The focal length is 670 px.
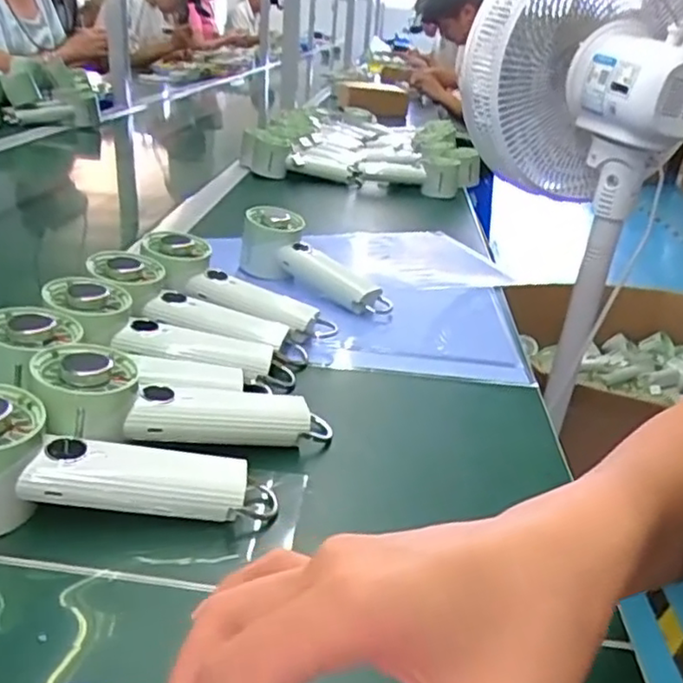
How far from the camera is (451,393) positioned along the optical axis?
1.852ft

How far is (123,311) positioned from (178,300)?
0.071m

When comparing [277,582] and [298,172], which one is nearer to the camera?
[277,582]

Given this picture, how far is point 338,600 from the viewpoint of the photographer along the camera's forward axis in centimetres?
18.0

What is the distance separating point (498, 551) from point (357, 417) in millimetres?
335

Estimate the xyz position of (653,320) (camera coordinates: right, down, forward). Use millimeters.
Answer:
(797, -54, 1714)

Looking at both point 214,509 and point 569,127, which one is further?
point 569,127

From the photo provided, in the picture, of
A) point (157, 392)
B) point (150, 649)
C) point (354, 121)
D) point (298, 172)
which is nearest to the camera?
point (150, 649)

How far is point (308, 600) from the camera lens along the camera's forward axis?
0.184m

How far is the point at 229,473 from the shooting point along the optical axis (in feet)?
1.277

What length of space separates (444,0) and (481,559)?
2.391 meters

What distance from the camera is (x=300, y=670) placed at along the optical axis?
0.173 meters

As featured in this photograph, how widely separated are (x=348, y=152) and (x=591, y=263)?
23.41 inches

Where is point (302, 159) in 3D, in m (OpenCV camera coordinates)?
(-0.069, -0.316, 1.169)

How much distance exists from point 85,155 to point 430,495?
1.285 metres

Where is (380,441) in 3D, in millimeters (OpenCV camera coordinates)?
(31, 78, 523)

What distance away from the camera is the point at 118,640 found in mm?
332

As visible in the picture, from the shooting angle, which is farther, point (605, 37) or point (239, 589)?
point (605, 37)

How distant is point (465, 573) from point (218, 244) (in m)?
0.697

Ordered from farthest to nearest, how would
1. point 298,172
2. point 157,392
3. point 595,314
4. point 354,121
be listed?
point 354,121 > point 298,172 > point 595,314 > point 157,392

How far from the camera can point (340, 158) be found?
50.05 inches

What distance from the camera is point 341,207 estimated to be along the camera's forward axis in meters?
1.102

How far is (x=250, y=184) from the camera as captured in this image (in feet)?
3.587
